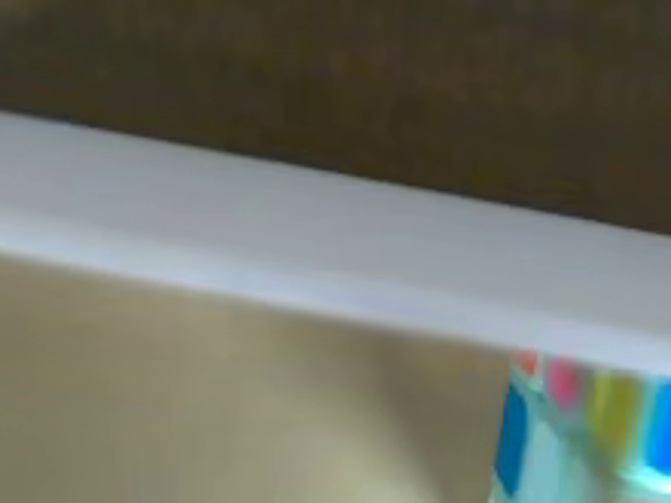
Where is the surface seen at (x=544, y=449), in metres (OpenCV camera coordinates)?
(0.028, 0.026, 0.135)

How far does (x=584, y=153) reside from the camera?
161 millimetres

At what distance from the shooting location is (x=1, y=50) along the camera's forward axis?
0.156 m

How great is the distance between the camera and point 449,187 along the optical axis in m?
0.162

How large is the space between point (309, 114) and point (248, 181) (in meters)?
0.021

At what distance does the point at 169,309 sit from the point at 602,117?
0.250ft

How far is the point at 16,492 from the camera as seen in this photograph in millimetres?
168

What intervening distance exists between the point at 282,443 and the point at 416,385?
0.080 feet

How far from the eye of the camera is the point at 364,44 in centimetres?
15.8

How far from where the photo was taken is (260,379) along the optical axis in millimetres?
165

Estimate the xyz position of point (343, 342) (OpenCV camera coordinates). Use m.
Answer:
(0.001, 0.015, 0.164)

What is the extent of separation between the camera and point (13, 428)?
16.6 cm

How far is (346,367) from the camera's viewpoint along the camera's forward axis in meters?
0.165

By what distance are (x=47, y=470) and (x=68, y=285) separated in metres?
0.033

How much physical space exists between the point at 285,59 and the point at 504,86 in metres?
0.035

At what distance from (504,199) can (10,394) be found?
89 millimetres

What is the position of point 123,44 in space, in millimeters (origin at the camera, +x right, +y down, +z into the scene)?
(-34, -33, 157)

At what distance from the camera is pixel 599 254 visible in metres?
0.139
